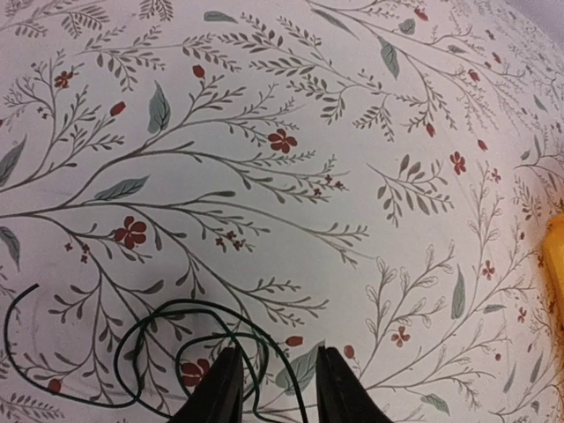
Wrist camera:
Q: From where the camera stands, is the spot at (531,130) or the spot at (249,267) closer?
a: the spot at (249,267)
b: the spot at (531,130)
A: a
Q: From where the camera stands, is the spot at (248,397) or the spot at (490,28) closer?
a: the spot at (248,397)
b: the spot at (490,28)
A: a
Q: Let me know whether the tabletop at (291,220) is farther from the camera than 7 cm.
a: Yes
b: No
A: a
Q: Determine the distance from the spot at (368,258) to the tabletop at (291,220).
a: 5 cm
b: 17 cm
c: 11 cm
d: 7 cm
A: a
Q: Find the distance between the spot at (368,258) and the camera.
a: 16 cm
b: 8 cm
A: a
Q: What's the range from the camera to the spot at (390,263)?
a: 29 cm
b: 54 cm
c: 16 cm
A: c
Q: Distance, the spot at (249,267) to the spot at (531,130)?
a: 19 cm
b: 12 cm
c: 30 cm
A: c
